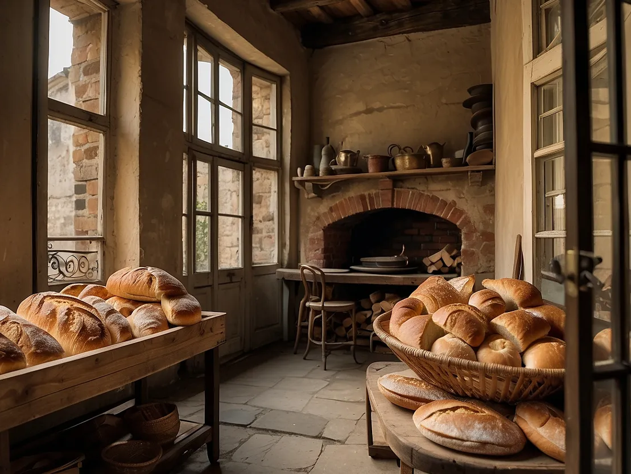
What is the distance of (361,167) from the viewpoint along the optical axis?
519cm

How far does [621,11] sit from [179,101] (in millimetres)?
3175

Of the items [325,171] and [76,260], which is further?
[325,171]

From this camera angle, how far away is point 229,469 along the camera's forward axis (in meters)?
2.34

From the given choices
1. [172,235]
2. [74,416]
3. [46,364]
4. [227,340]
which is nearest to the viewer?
[46,364]

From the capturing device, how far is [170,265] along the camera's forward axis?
3535mm

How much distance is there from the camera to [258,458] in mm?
2457

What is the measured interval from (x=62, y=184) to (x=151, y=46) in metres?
1.19

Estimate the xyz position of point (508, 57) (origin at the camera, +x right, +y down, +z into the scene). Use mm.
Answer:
(1422, -1325, 3463)

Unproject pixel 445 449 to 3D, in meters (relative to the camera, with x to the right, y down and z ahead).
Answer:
(0.33, 0.55, 1.21)

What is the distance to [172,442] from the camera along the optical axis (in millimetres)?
2237

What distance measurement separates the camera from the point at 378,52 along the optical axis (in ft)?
17.6

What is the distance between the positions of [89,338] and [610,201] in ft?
5.64

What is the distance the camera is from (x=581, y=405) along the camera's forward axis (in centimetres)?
103

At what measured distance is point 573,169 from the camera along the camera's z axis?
3.41ft

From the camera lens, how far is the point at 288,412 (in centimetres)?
311

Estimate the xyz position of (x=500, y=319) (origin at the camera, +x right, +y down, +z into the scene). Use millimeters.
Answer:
(586, 262, 1484)

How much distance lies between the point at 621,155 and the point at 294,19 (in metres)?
4.86

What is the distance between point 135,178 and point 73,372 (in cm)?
190

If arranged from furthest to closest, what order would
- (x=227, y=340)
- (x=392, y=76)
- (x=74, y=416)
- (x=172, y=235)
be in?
(x=392, y=76)
(x=227, y=340)
(x=172, y=235)
(x=74, y=416)

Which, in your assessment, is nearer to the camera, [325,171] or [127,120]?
[127,120]

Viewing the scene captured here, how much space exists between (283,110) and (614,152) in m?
4.53

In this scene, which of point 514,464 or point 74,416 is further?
point 74,416
